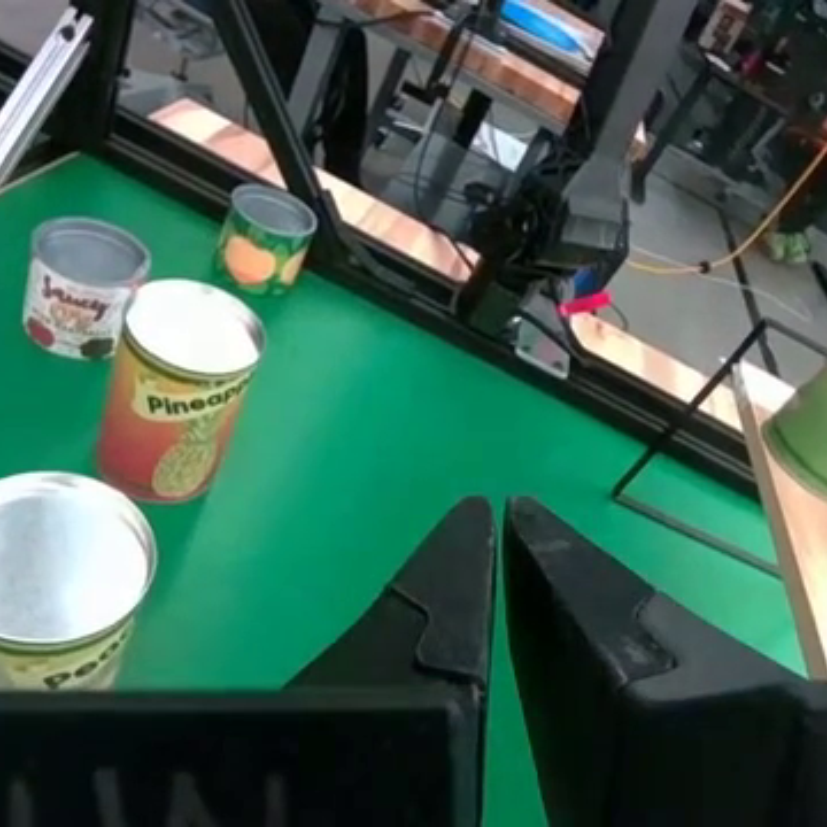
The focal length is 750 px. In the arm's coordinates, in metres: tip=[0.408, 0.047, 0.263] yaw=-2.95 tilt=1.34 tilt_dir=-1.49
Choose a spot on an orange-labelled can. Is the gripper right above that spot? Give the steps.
Orange-labelled can: pixel (194, 341)
Where the gripper would land: below the picture
Error right in the picture ~ -0.072 m
Error up in the picture ~ 0.227 m
Picture right, in the arm's axes = (cos(yaw), sin(yaw)) = (cos(-2.95), sin(-2.95)) = (-0.982, -0.190)
Picture up, in the arm's axes = (-sin(yaw), cos(yaw)) = (0.190, -0.982)
Move = error right * picture right + error up * picture up = -0.072 * (-0.982, -0.190) + 0.227 * (0.190, -0.982) = (0.114, -0.209) m
Target = tip + move = (0.408, 0.047) + (0.114, -0.209) = (0.522, -0.162) m
Length of the move = sqrt(0.114**2 + (-0.209)**2) = 0.238 m
Lined up (within 0.02 m)? 0.238 >= 0.02, so no
